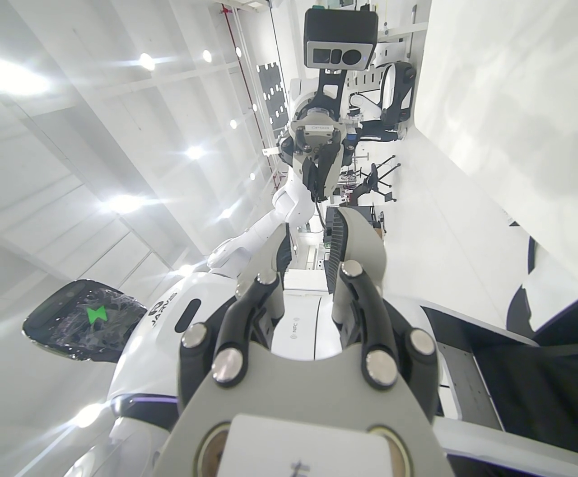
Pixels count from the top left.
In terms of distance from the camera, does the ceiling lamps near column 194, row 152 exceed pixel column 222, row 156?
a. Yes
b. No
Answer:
b.
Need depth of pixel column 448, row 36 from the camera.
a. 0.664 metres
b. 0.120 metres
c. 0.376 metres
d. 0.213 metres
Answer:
c.
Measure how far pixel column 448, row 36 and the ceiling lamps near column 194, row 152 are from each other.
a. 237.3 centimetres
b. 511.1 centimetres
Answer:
b.
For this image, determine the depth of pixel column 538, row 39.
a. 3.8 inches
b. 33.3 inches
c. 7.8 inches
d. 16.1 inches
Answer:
c.
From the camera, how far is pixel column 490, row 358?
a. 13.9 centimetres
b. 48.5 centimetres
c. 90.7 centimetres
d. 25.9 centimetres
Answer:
b.
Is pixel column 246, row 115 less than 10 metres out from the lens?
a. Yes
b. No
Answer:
a.
